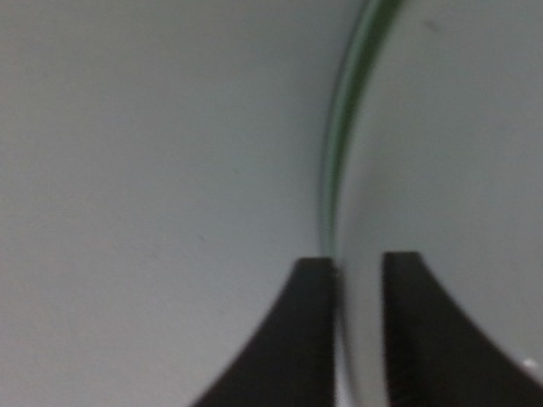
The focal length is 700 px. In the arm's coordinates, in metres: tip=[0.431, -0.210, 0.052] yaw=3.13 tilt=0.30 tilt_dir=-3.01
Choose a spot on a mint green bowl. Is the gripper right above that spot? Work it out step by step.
Mint green bowl: pixel (368, 30)
Spot straight below the gripper: (295, 210)
Gap right in the image ≈ 0.018 m
Gap up in the image ≈ 0.039 m
Image right, in the arm's axes = (cos(yaw), sin(yaw)) = (cos(3.13), sin(3.13)) = (-1.000, 0.012)
Image up, in the arm's axes = (-sin(yaw), cos(yaw)) = (-0.012, -1.000)
Move = gap right × image right + gap up × image up = 0.018 × (-1.000, 0.012) + 0.039 × (-0.012, -1.000) = (-0.018, -0.039) m
New position = tip + move = (0.431, -0.210) + (-0.018, -0.039) = (0.413, -0.249) m
Length of the move = √((-0.018)² + (-0.039)²) = 0.043 m
Lined up (within 0.02 m)? 0.043 ≥ 0.02, so no
